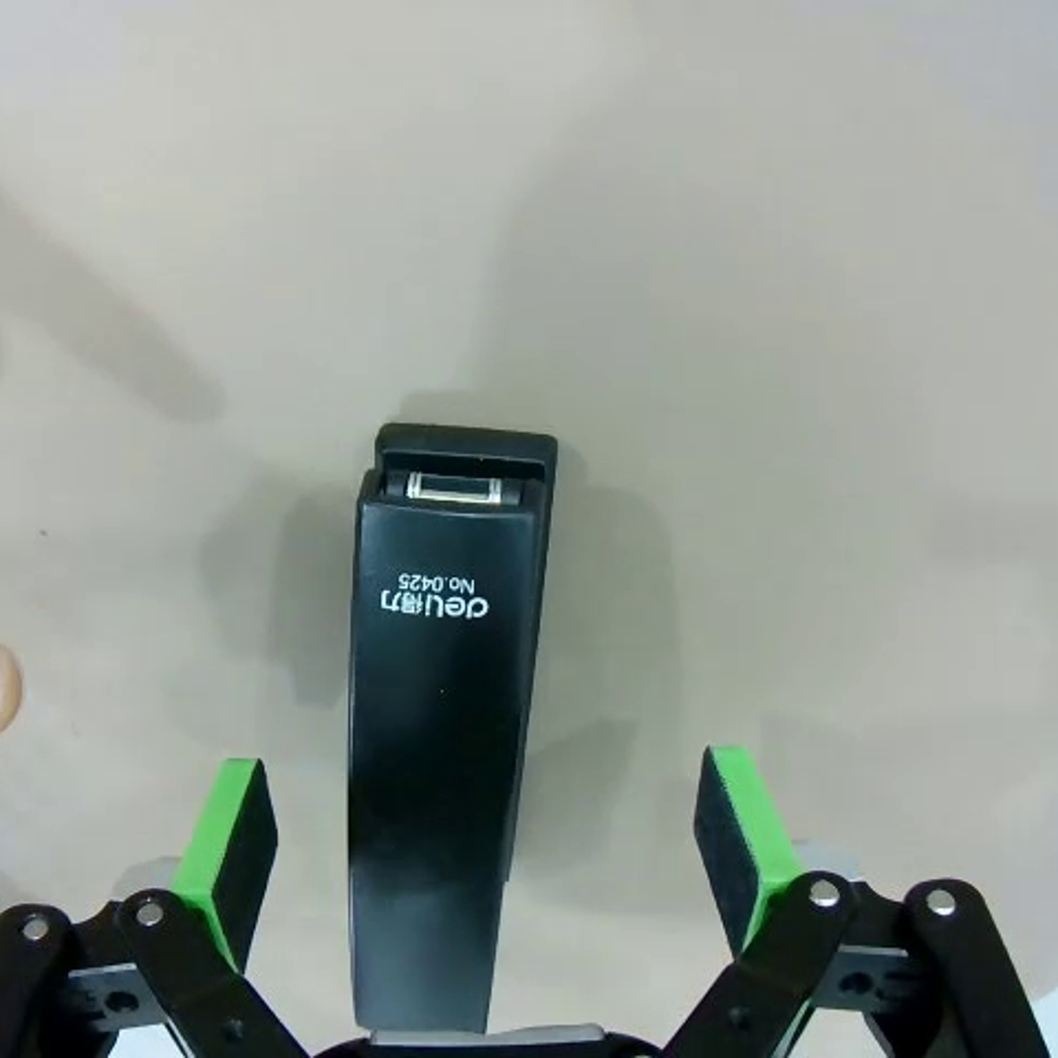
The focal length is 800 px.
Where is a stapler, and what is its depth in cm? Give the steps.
Position in the image: (448, 620)
Edges: (348, 725), (526, 743)
Size in the image = sqrt((526 - 348)^2 + (743 - 725)^2) = 179 px
True size ≈ 2.9 cm
Distance from the camera = focal length * true size / size in the image = 800 * 2.9 / 179 = 13.0 cm
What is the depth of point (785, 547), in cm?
14.9
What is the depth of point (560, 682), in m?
0.169
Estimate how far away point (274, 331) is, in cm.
13.9
